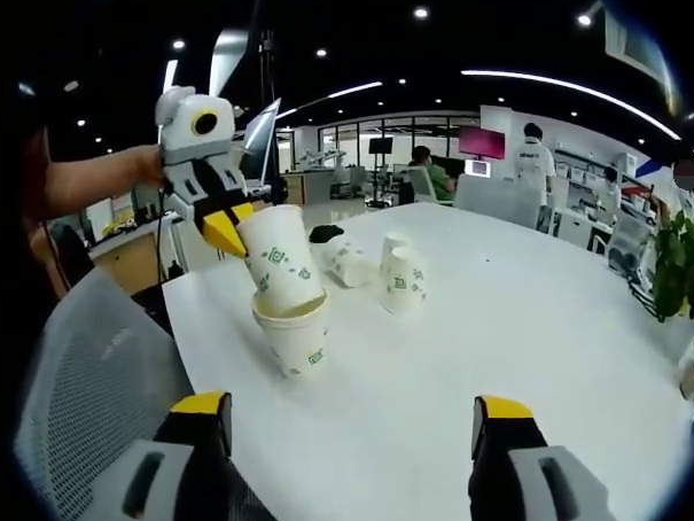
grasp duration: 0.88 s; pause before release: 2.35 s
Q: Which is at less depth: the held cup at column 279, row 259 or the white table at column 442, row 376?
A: The held cup
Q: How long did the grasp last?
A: The grasp lasted 0.88 s.
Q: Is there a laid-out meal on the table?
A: No, there is no meal on the table.
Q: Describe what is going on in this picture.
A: A hand-held gripper with yellow tips holds a white paper cup with green markings at the mouth of another cup on a white table. More paper cups sit nearby, one of them lying on its side. Behind the table is an office with people, screens and bright ceiling lights.
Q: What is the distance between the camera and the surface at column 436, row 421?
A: 17.8 cm
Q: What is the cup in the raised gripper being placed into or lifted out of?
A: It is partly inside another paper cup that stands on the table.
